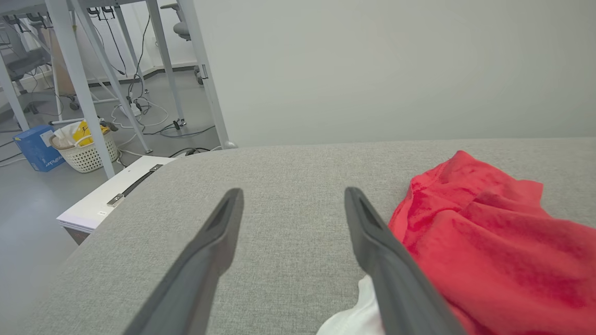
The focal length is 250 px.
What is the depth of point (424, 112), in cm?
58.7
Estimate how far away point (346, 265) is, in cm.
22.2
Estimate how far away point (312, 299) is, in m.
0.202
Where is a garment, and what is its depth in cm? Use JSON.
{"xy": [519, 266], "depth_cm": 16.6}
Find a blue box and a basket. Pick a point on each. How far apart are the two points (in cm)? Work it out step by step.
Blue box: pixel (32, 139), depth ≈ 119.5 cm
Basket: pixel (81, 155), depth ≈ 118.0 cm
Offset in the image plane ≈ 28.4 cm
Depth offset = 119.5 − 118.0 = 1.5 cm
Total distance = √(offset in the image plane² + depth offset²) = √(28.4² + 1.5²) = 28.4 cm
